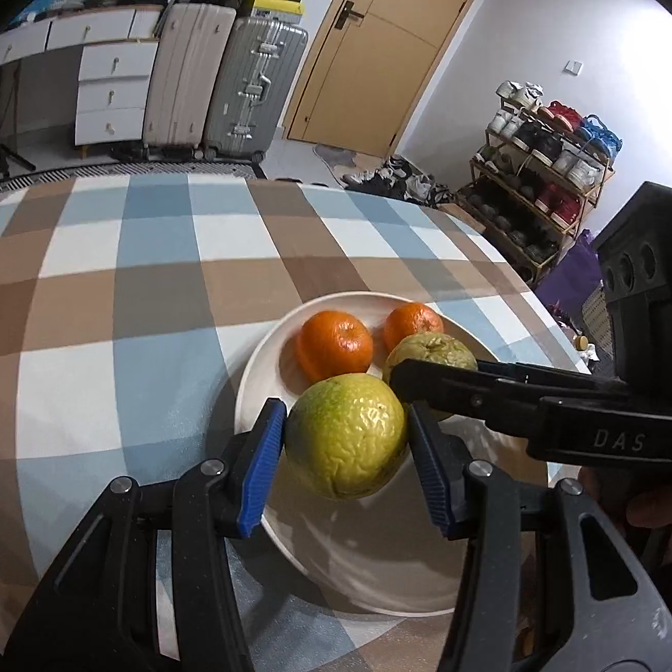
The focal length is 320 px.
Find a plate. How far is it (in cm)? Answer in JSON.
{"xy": [262, 372], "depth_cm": 14.8}
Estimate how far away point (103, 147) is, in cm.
98.4
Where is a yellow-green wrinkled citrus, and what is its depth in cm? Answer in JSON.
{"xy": [347, 437], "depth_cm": 10.1}
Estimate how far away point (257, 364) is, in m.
0.15
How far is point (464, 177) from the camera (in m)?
1.89
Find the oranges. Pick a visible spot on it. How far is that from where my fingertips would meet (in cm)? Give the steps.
Where the fingertips would meet: pixel (345, 407), depth ≈ 13.1 cm
Oranges: pixel (337, 344), depth ≈ 15.7 cm
Forward = object depth - fingertip depth = 15.7 - 13.1 = 2.6 cm
Right of the fingertips ≈ -0.4 cm
Down from the fingertips ≈ -2.5 cm
Total distance = sqrt(forward^2 + right^2 + down^2) = sqrt(2.6^2 + (-0.4)^2 + (-2.5)^2) = 3.6 cm
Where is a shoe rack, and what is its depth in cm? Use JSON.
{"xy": [544, 170], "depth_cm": 123.5}
